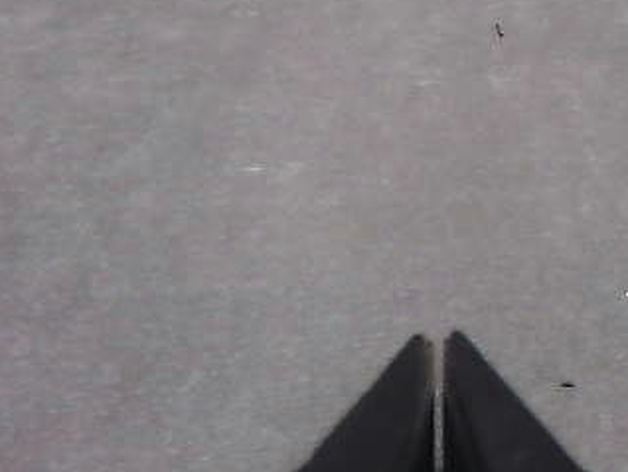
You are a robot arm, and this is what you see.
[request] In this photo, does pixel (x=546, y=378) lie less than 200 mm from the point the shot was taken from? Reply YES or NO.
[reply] NO
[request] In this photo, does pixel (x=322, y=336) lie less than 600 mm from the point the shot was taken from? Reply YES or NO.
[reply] YES
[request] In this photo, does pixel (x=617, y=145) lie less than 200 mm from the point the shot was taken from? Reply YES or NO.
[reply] NO
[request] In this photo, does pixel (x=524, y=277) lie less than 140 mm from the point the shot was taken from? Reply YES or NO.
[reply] NO
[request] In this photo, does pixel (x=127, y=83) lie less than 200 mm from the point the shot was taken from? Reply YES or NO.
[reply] NO
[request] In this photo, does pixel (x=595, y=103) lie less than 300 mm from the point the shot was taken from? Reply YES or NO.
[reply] NO
